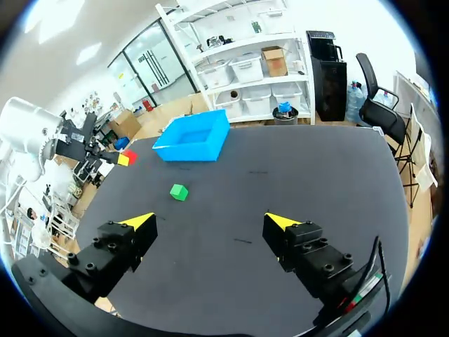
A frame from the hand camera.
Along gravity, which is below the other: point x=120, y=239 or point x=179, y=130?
Point x=179, y=130.
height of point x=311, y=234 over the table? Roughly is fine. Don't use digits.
Eighteen centimetres.
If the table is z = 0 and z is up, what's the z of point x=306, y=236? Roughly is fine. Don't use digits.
Eighteen centimetres.
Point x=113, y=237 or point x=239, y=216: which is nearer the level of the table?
Point x=239, y=216.
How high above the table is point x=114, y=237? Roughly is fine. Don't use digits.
Twenty-three centimetres.
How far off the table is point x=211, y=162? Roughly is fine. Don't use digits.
Zero centimetres.
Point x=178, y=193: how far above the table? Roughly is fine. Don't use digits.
Three centimetres.
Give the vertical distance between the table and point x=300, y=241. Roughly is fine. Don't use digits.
Eighteen centimetres.
